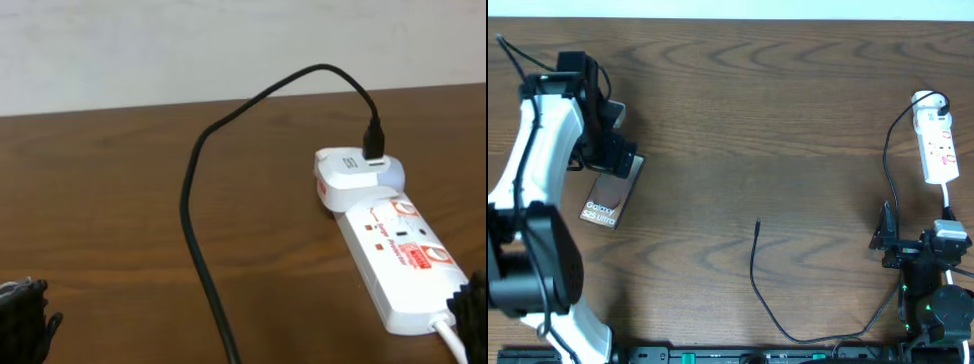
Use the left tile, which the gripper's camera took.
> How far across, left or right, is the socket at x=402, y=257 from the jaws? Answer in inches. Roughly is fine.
For the socket at x=402, y=257: 4 in right.
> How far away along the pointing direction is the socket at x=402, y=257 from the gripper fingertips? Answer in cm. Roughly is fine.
The socket at x=402, y=257 is 17 cm ahead.
